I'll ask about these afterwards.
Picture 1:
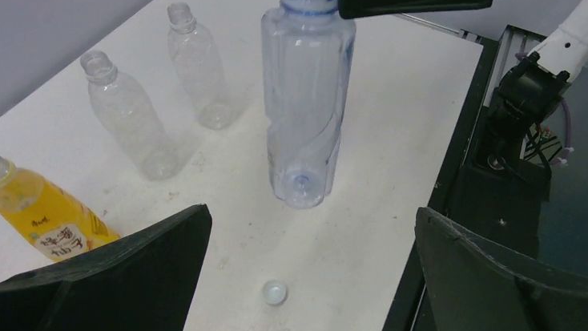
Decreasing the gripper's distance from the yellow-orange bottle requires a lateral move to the left.
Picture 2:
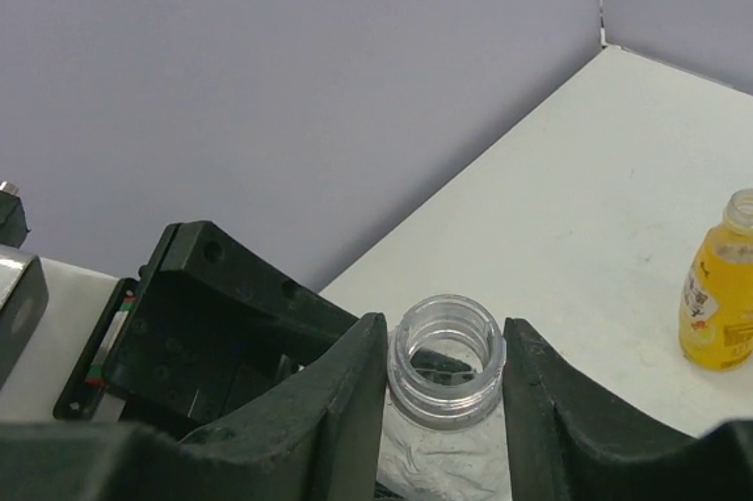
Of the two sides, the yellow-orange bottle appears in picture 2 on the right.
